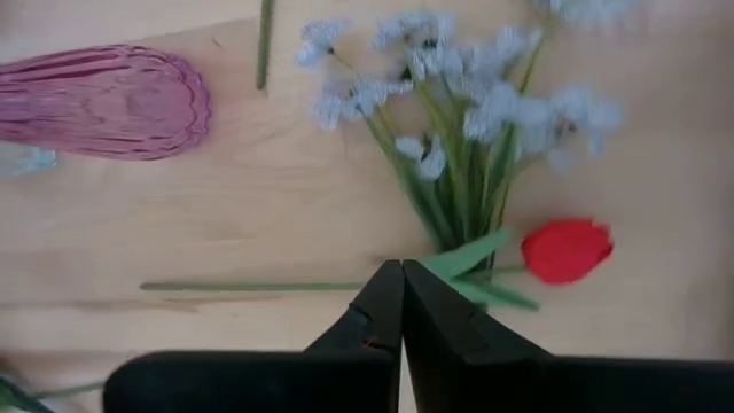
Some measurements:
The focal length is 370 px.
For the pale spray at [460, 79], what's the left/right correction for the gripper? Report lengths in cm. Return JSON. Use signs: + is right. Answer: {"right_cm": 4.2}
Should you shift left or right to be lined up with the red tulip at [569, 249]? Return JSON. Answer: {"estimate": "right"}
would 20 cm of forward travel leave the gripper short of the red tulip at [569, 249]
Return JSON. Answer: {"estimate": false}
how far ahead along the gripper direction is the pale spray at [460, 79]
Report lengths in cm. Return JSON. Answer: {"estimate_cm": 12.9}
